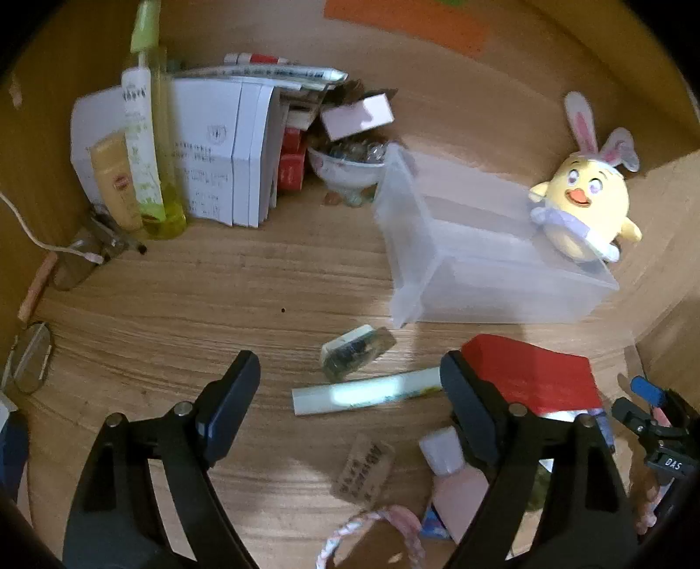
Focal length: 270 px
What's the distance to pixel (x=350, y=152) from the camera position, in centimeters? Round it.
Depth: 26cm.
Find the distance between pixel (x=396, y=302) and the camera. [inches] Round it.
Around 8in.
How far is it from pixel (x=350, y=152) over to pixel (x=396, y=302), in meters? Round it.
That's roughly 0.16m.
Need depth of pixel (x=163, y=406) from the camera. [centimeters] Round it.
Maybe 12cm.
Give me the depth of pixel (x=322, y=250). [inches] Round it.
9in, roughly.
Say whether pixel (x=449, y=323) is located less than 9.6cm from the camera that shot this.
No
